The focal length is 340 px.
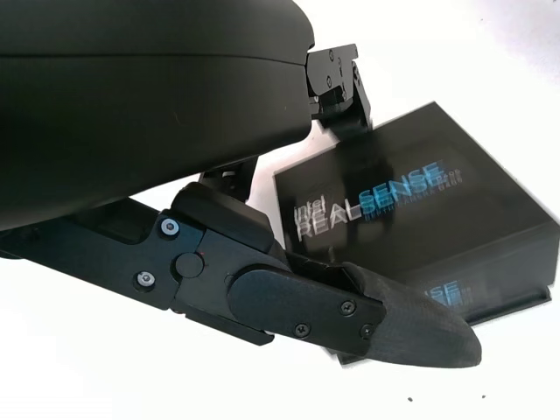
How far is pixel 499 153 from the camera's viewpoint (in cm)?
18.3

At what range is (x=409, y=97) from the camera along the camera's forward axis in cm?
21.4

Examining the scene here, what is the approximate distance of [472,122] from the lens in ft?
0.636

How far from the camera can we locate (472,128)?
7.59 inches

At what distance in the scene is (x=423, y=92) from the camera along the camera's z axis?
0.693 ft

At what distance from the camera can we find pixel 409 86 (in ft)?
0.706
